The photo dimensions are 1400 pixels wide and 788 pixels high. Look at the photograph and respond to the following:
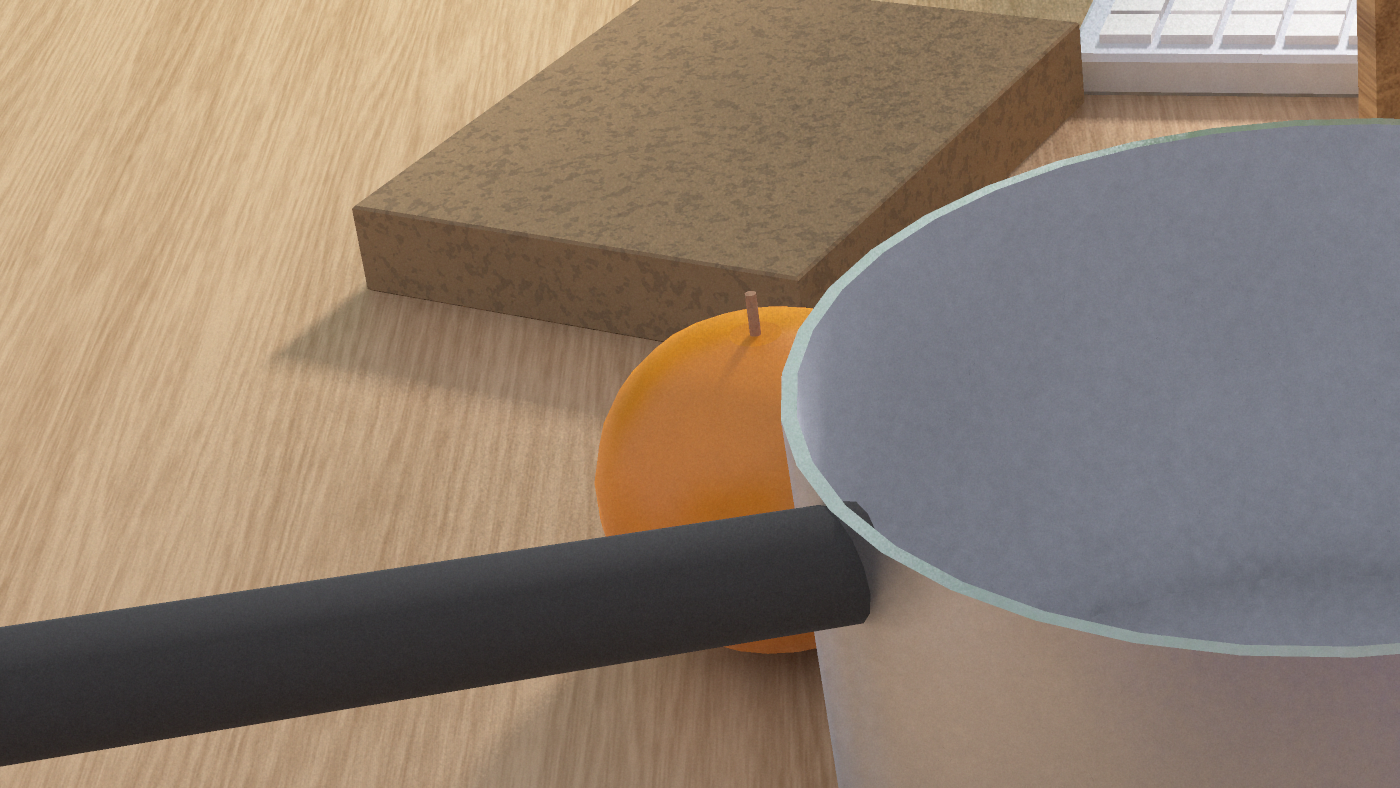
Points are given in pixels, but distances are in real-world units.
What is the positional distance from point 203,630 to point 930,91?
455 mm

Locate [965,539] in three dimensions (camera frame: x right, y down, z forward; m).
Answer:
(0.057, 0.031, 0.664)

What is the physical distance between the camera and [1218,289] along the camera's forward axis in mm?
666

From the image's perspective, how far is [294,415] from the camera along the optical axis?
83.3 centimetres

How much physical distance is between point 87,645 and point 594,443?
0.325m

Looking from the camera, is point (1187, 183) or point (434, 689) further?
point (1187, 183)

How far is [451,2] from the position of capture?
108.8 centimetres

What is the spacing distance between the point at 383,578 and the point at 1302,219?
24.6cm

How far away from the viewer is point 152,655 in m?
0.485

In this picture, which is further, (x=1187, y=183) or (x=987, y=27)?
(x=987, y=27)

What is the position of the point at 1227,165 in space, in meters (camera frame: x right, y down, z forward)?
(0.112, -0.049, 0.652)

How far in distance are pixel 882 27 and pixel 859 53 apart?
0.066 ft

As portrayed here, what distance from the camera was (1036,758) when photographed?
51.4cm

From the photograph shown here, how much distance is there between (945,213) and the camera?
63.2 centimetres

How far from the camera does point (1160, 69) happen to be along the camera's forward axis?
0.939 metres

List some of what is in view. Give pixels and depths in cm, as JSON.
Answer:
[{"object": "box", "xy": [717, 159], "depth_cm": 87.8}]

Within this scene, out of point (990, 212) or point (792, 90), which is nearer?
point (990, 212)

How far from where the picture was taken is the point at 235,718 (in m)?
0.493
